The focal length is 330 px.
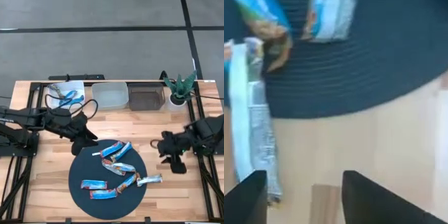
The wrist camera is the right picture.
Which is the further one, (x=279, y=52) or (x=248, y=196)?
(x=279, y=52)

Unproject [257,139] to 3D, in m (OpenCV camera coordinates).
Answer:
(-0.059, 0.021, 0.242)

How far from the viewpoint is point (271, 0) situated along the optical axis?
10.20 inches

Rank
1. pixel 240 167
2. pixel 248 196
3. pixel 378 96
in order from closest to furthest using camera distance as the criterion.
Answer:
1. pixel 248 196
2. pixel 240 167
3. pixel 378 96

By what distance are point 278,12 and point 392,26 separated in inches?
3.53

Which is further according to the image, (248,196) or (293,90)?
(293,90)

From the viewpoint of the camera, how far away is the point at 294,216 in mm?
251

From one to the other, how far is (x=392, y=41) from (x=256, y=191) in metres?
0.209

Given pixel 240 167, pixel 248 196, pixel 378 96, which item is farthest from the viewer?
pixel 378 96

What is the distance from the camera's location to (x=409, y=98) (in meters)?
0.262

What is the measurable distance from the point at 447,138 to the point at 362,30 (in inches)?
4.07

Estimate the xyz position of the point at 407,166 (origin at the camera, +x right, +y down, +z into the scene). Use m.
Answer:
(0.051, 0.041, 0.254)

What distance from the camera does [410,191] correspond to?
9.88 inches

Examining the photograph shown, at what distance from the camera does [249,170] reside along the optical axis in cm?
23.9

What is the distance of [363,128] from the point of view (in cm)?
26.0

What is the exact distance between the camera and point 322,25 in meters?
0.245

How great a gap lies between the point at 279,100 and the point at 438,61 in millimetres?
124

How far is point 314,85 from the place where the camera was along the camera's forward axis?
266mm

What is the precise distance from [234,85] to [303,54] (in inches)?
2.54

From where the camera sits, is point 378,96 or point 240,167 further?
point 378,96

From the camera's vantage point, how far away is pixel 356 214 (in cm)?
9.2

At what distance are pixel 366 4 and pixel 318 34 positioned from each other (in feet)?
0.177

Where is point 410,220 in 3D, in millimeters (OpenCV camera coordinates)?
(16, 23, 74)
